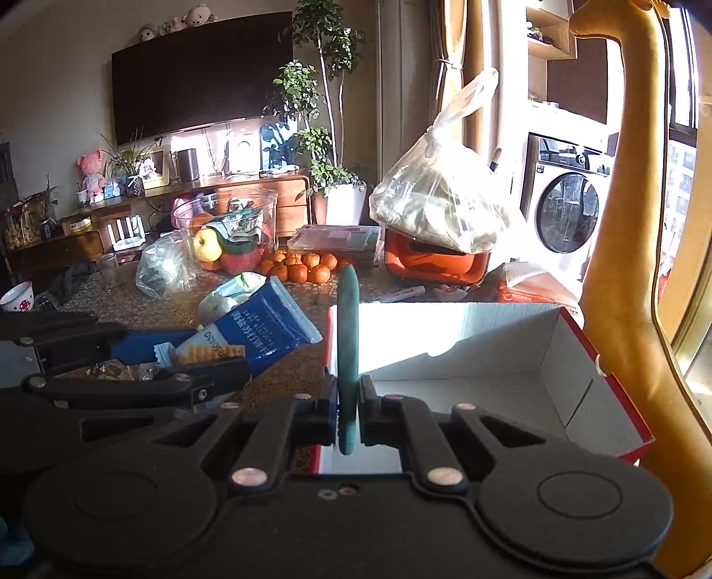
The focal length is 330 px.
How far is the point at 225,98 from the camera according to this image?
5.126 ft

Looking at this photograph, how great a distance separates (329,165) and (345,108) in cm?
35.5

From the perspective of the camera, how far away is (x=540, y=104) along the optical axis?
1226mm

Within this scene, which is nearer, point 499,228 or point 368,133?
point 499,228

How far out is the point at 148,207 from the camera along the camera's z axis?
1834mm

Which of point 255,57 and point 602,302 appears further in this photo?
point 255,57

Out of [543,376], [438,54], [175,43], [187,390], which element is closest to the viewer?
[187,390]

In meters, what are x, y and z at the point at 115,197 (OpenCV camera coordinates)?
(-1.573, -0.720, 1.756)

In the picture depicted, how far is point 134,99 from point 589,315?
7.945ft

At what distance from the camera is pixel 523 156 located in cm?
136.8

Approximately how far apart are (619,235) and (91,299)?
1.11 meters

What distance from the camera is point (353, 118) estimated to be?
1.64 meters

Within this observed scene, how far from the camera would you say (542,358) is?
1.239ft

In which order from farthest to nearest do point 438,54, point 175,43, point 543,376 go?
point 175,43, point 438,54, point 543,376

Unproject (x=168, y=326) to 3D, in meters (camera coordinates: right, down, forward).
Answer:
(-0.309, 0.039, 0.510)

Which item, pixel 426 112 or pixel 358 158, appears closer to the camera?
pixel 426 112

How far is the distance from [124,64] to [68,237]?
3.925ft

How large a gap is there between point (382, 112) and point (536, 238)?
1063mm

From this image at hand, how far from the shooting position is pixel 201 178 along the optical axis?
5.985 feet

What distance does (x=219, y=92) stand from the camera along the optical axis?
1.54m

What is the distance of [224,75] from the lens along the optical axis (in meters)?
1.49

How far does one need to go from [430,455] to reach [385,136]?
180.3 centimetres

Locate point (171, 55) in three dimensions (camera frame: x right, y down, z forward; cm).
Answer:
(-107.1, -150.3, 135.8)
